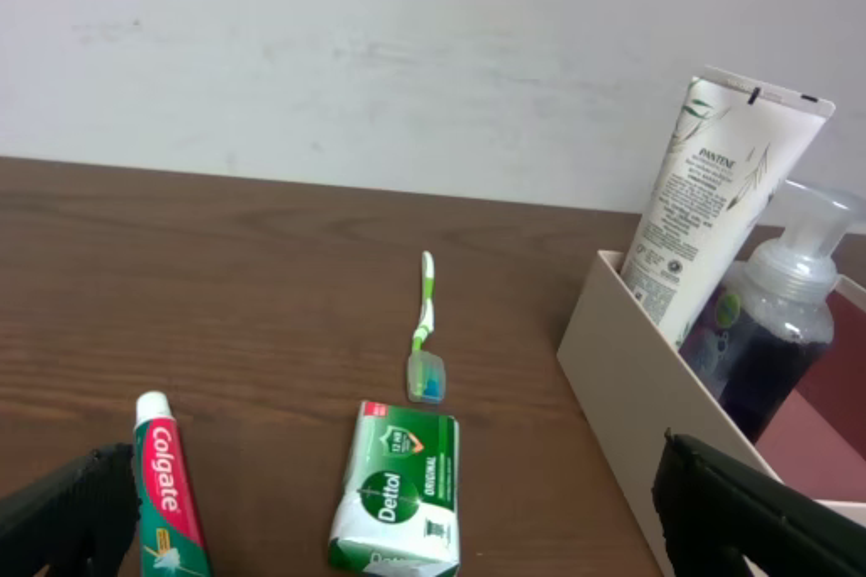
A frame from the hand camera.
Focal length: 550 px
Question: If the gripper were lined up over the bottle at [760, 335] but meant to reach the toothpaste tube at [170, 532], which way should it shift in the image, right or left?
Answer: Left

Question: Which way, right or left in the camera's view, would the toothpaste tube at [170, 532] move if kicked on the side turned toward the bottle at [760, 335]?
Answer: Left

